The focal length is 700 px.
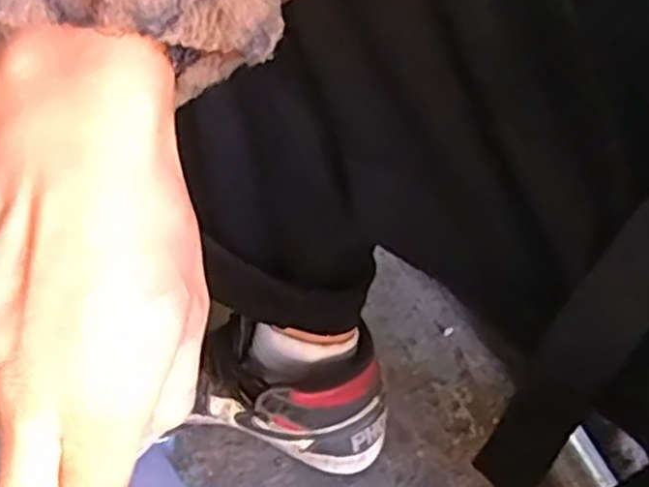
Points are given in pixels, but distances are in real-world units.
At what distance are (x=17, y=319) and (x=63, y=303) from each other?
1.6 cm

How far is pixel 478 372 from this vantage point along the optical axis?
0.765 m

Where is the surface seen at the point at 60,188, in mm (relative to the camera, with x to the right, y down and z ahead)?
(-76, -16, 190)

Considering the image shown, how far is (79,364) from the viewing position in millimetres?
187

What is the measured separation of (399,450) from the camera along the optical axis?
0.683m

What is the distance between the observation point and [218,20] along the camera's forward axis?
181 mm

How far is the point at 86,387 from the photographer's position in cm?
18.8

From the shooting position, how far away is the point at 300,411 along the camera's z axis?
0.559m

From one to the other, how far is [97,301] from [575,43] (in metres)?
0.273

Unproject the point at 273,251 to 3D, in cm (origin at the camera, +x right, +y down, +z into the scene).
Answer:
(-3.8, 0.5, 47.8)

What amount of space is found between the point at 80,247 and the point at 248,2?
3.21 inches

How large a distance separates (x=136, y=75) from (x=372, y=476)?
20.91 inches

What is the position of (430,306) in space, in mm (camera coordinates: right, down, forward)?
(106, 69, 811)

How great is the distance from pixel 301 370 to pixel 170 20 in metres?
0.419

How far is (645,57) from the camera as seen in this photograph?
0.355 m

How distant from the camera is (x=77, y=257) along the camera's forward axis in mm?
191

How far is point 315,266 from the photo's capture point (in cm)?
49.8
